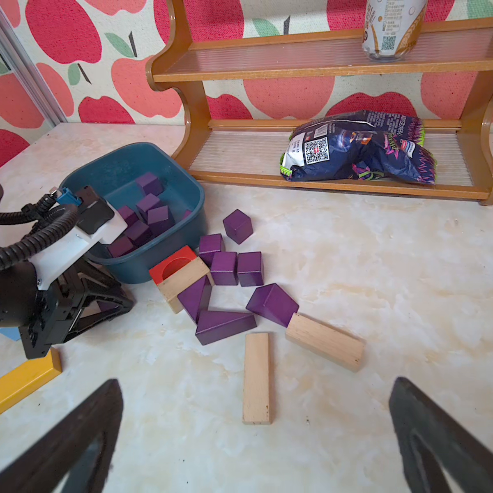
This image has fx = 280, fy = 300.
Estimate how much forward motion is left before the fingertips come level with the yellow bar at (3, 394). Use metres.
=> 0.123 metres
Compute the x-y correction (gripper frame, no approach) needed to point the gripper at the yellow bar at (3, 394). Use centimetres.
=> left 26.0 centimetres / down 17.4 centimetres
